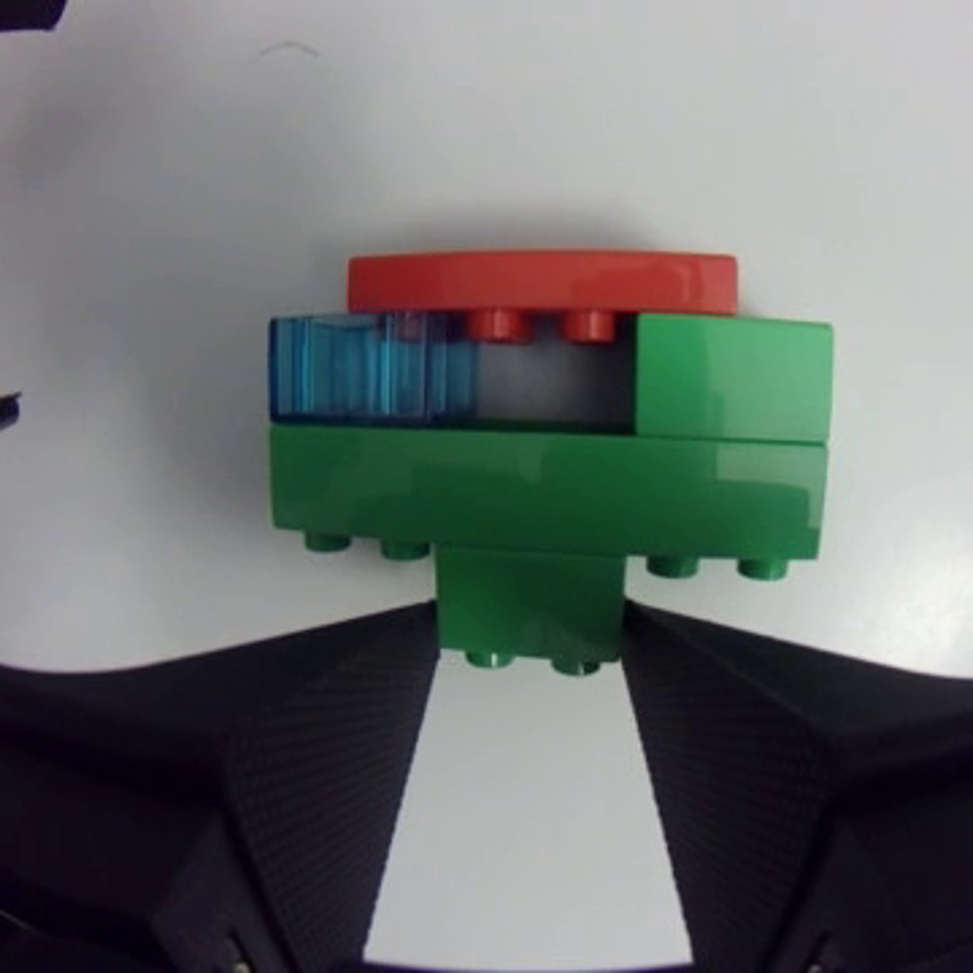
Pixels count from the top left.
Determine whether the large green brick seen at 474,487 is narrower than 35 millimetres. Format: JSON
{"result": true}

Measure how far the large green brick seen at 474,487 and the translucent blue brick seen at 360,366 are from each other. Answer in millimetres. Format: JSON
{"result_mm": 27}

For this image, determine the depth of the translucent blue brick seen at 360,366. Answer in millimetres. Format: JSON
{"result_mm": 94}

